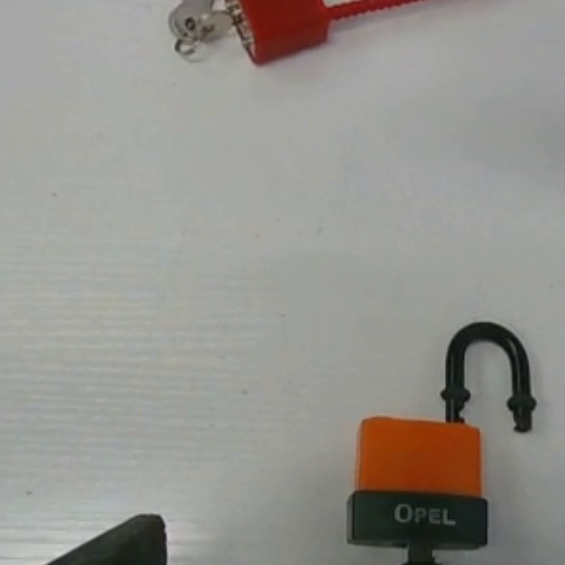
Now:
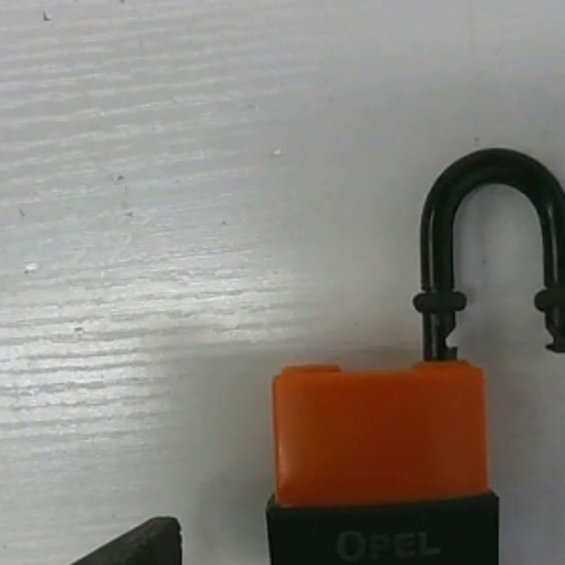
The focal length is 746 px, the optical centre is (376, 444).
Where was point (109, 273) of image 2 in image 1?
[268, 364]
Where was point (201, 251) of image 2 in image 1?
[322, 358]
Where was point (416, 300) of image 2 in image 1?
[442, 393]
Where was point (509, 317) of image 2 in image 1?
[490, 413]
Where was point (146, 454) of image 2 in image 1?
[272, 470]
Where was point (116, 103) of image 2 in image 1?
[287, 279]
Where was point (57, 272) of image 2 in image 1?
[239, 359]
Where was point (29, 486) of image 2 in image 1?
[195, 483]
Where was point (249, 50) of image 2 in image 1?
[360, 262]
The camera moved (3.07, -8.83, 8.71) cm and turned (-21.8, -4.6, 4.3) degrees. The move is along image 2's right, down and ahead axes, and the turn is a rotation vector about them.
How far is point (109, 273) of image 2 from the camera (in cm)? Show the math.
In image 1: (268, 364)
Lens distortion: small
Corrected for the turn = (268, 364) rotated by (21.8, 4.6, -4.3) degrees = (302, 59)
Disparity in y = 59 - 273 = -214 px
Pixels from centre = 59 - 444 = -385 px
Depth = (focal length * move down - pixels from centre * move ahead) / disparity = (746 * (-8.83) - (-385) * 8.71) / (-214) = (-6587.18 - (-3353.35)) / (-214) = -3233.83 / (-214) = 15.1 cm
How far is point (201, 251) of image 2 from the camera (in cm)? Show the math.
In image 1: (322, 358)
Lens distortion: small
Corrected for the turn = (322, 358) rotated by (21.8, 4.6, -4.3) degrees = (361, 45)
Disparity in y = 45 - 251 = -206 px
Pixels from centre = 45 - 444 = -399 px
Depth = (focal length * move down - pixels from centre * move ahead) / disparity = (746 * (-8.83) - (-399) * 8.71) / (-206) = (-6587.18 - (-3475.29)) / (-206) = -3111.89 / (-206) = 15.1 cm
